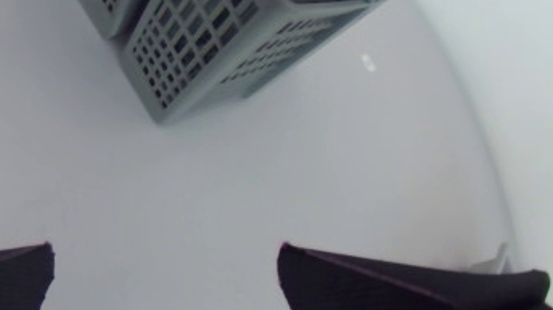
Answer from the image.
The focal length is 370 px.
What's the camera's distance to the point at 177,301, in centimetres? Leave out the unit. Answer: 17.6
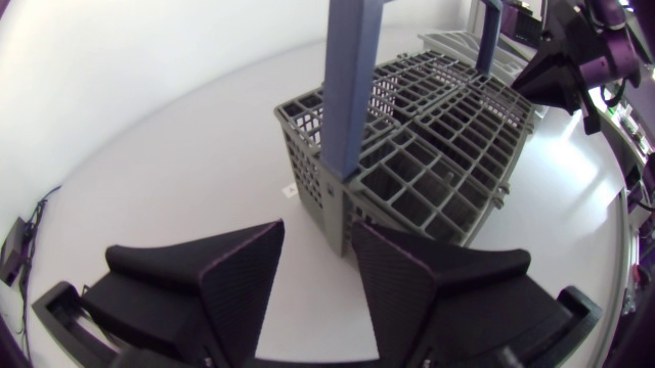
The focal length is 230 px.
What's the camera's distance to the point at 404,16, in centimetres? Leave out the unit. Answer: 72.4
